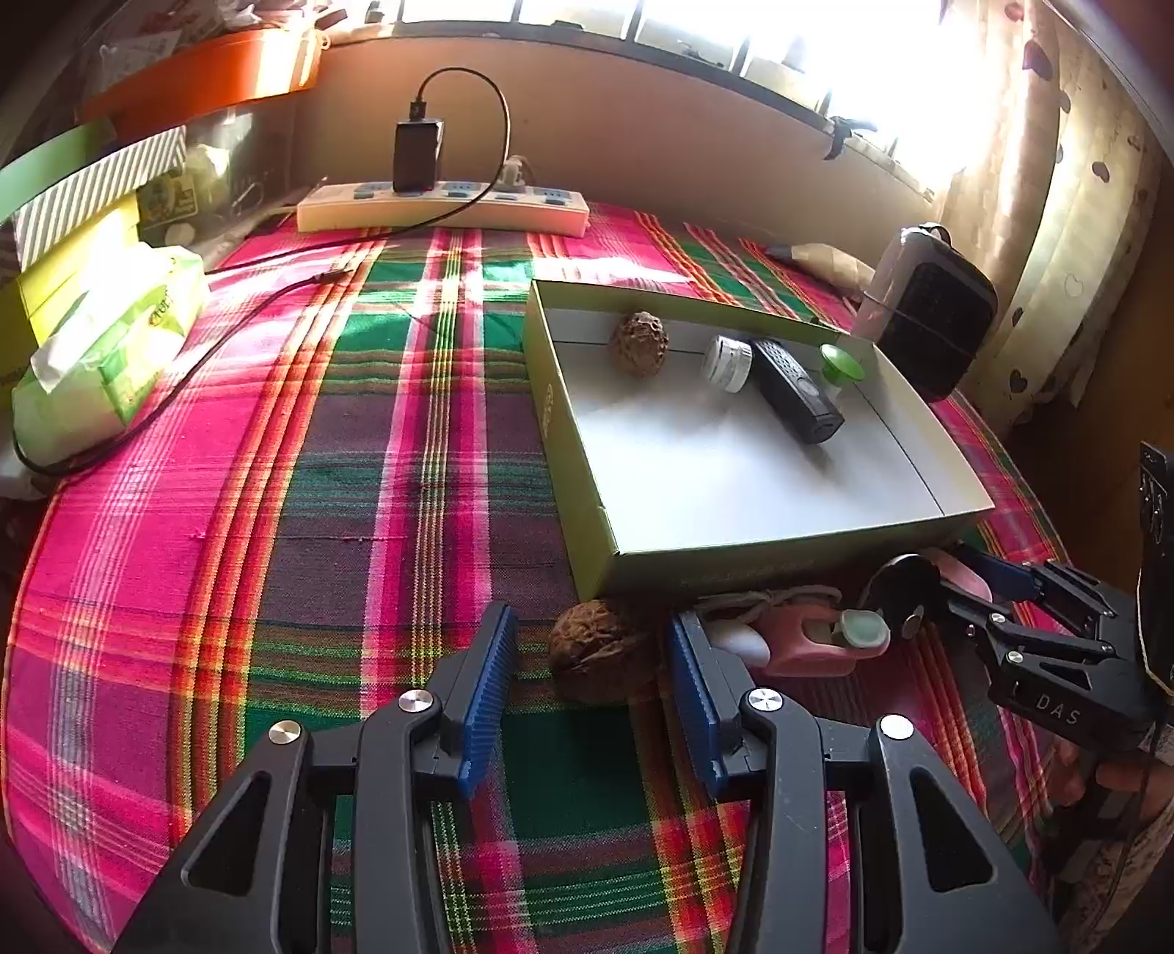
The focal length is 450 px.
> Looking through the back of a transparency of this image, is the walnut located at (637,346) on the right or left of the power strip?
Left.
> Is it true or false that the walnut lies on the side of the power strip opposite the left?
True.
